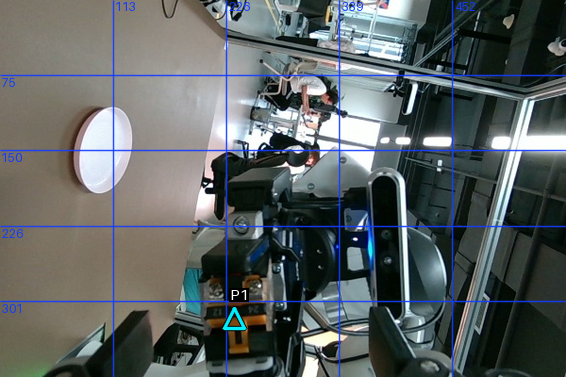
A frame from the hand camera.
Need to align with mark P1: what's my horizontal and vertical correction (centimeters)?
1.6 left, 1.4 down
